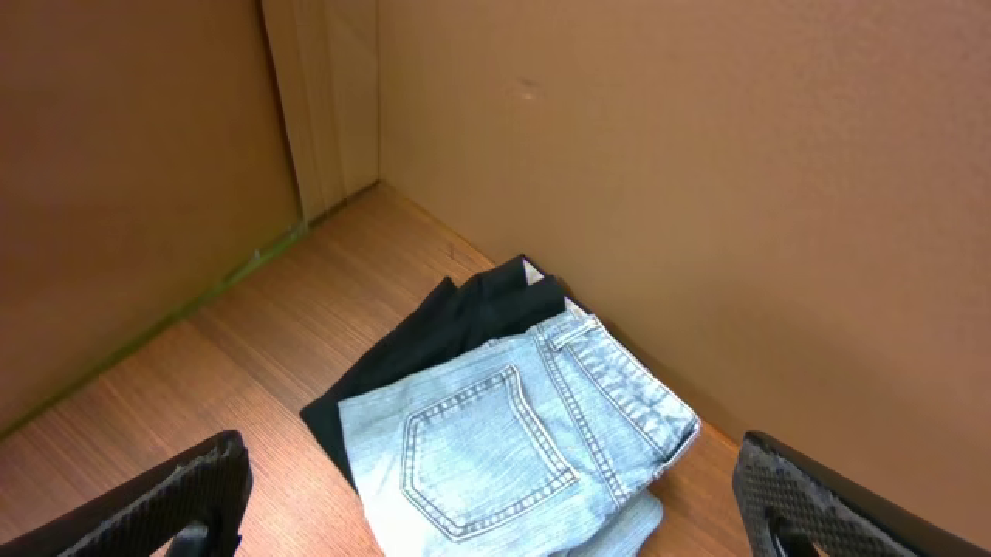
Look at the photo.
L/R of the denim seen at (511, 443) w.r.t. gripper = Right.
the denim seen at (511, 443) depth value = 421 millimetres.
